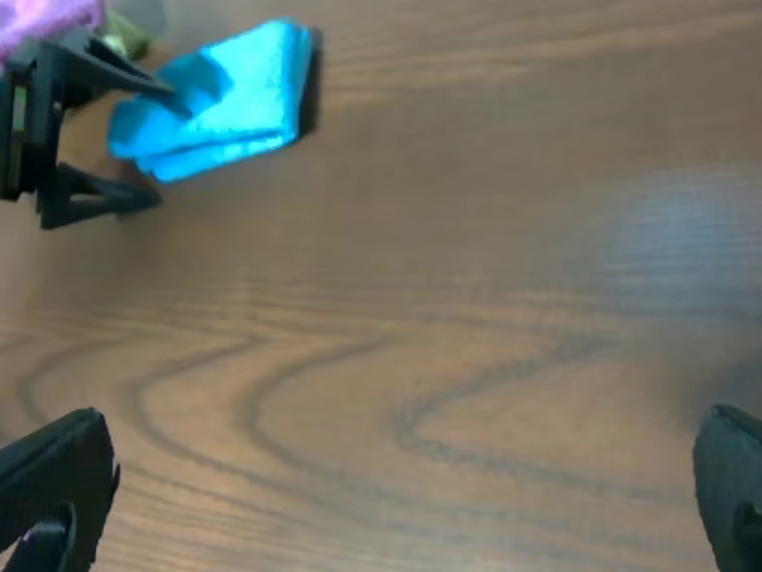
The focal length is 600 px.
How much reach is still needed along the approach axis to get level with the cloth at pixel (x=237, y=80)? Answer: About 0.383 meters.
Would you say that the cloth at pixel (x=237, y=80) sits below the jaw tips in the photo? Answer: No.
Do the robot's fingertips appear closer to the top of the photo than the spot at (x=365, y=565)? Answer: Yes.
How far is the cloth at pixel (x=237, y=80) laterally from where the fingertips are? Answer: Left by 0.120 meters.
